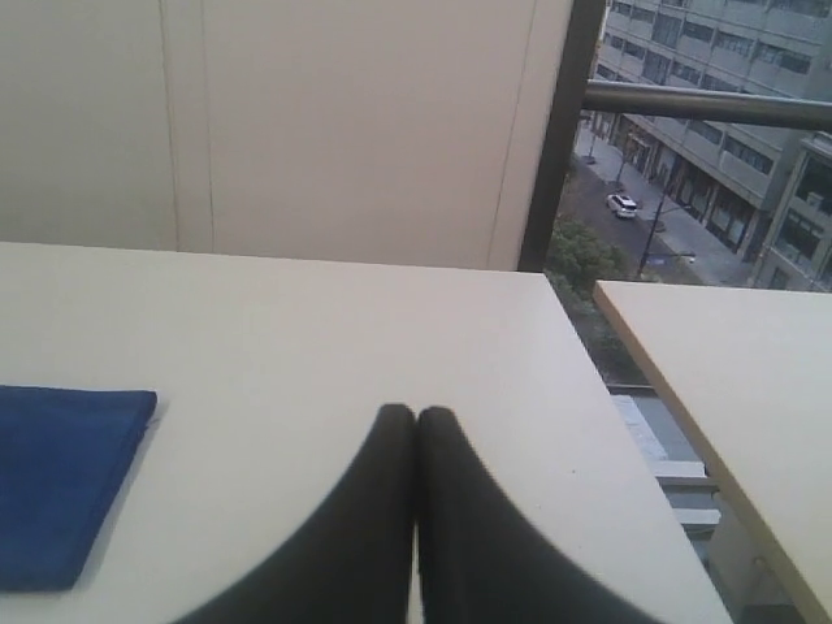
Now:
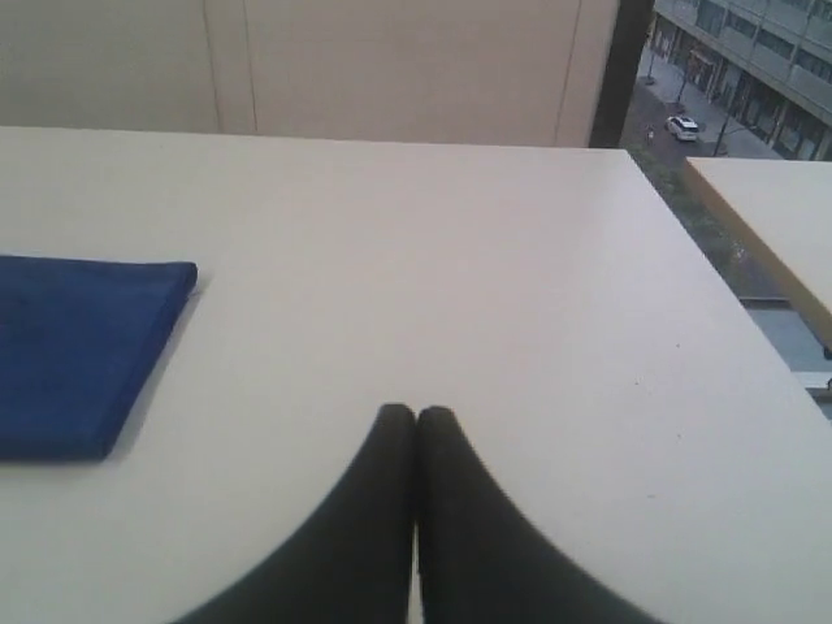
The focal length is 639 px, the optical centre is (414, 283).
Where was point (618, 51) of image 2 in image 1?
[545, 168]
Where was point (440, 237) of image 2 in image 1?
[379, 355]
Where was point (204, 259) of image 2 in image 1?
[164, 383]
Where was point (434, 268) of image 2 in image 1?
[373, 387]
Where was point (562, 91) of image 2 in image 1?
[497, 201]
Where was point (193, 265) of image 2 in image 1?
[153, 394]
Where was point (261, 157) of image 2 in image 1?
[221, 273]
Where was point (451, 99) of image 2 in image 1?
[398, 208]
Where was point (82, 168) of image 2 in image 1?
[52, 287]
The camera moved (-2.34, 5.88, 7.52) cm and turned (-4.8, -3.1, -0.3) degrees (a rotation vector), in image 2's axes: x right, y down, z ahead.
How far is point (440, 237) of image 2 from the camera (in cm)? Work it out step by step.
Same point in image 1: (379, 355)
Lens distortion: small
Corrected for the turn = (379, 355) rotated by (4.8, 3.1, 0.3) degrees = (413, 301)
Parallax in y = 301 - 237 = 64 px
Pixels from centre = 301 - 283 = 18 px
Depth = (focal length * move down - pixels from centre * move ahead) / parallax = (639 * 5.88 - 18 * 7.52) / 64 = (3757.32 - 135.36) / 64 = 3621.96 / 64 = 56.6 cm
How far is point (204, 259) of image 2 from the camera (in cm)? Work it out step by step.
Same point in image 1: (164, 383)
Lens distortion: small
Corrected for the turn = (164, 383) rotated by (4.8, 3.1, 0.3) degrees = (205, 326)
Parallax in y = 326 - 259 = 67 px
Pixels from centre = 326 - 283 = 43 px
Depth = (focal length * move down - pixels from centre * move ahead) / parallax = (639 * 5.88 - 43 * 7.52) / 67 = (3757.32 - 323.36) / 67 = 3433.96 / 67 = 51.3 cm
